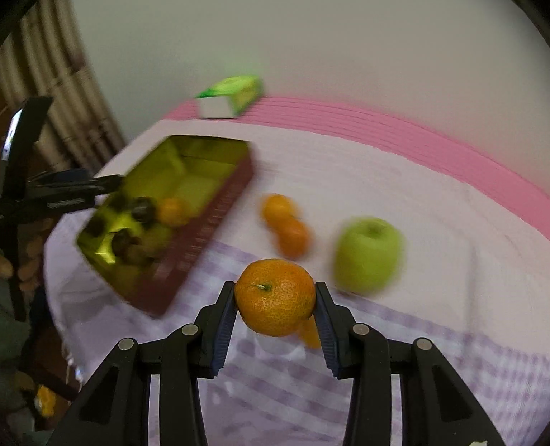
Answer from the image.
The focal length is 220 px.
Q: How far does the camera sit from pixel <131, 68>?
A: Estimated at 0.530 m.
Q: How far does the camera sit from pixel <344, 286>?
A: Estimated at 0.184 m.
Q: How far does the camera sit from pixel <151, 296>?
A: Estimated at 0.175 m.
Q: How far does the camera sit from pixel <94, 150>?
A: Estimated at 0.797 m.
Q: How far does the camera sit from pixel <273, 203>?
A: Estimated at 0.226 m.
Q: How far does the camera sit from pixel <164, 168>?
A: Estimated at 0.339 m.
